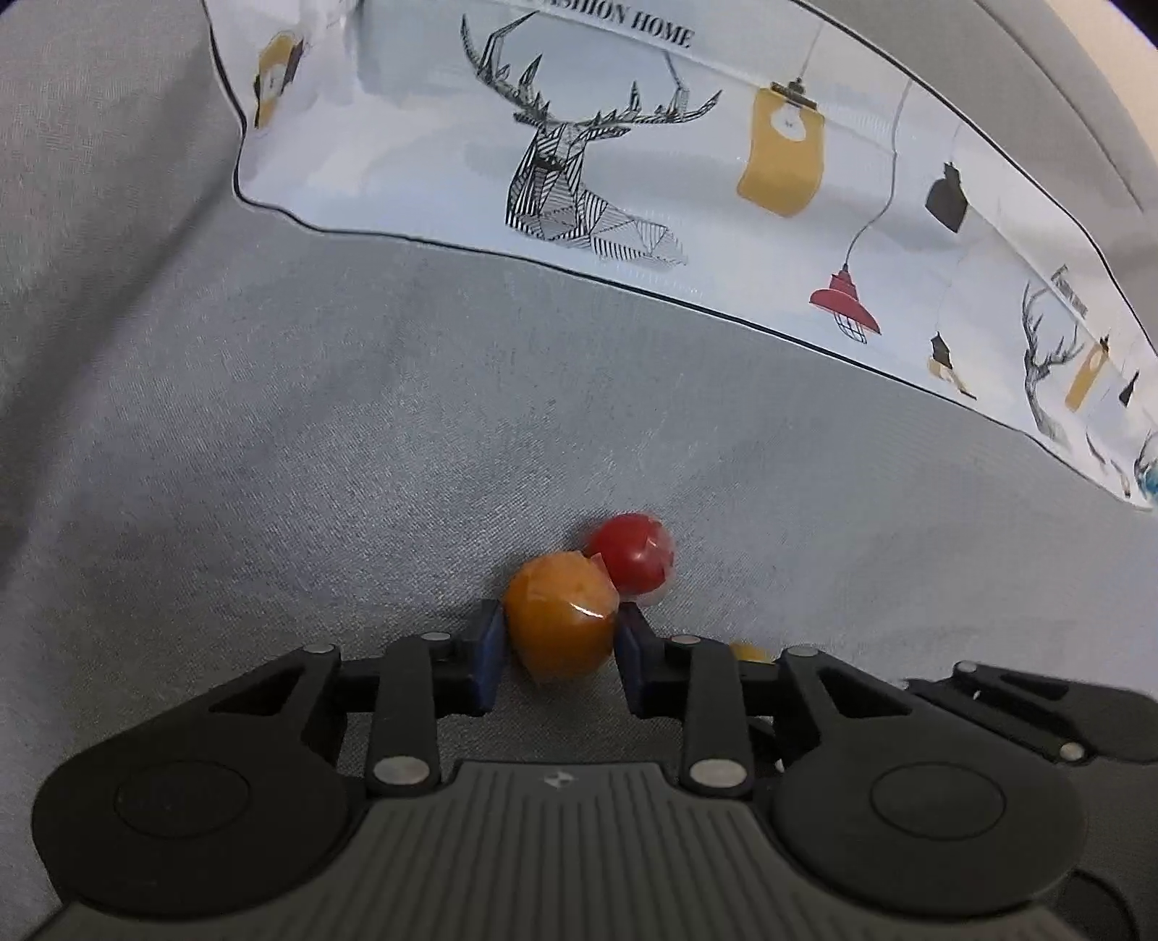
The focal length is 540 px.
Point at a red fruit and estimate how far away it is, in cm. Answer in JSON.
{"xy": [633, 543], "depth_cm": 18.3}
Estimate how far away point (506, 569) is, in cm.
18.3
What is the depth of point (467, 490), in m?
0.194
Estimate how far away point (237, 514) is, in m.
0.159
